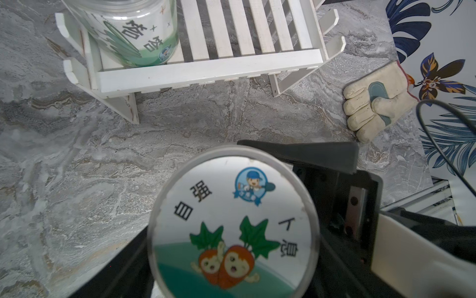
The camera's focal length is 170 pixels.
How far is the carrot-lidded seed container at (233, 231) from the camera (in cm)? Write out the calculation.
Actual size ≈ 7.8 cm
Edge pixels: (149, 221), (317, 221)
Size in the image = 317 - 149 = 168 px
Depth = focal length * actual size / size in the image = 170 * 7.8 / 168 = 7.9 cm
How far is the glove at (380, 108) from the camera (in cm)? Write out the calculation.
Actual size ≈ 13.7 cm
Edge pixels: (364, 77), (390, 125)
Size in the image = sqrt((390 - 364)^2 + (125 - 77)^2) = 55 px
Depth = focal length * actual size / size in the image = 170 * 13.7 / 55 = 42.3 cm
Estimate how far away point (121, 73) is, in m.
0.17
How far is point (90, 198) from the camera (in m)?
0.26
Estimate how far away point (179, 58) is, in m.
0.19
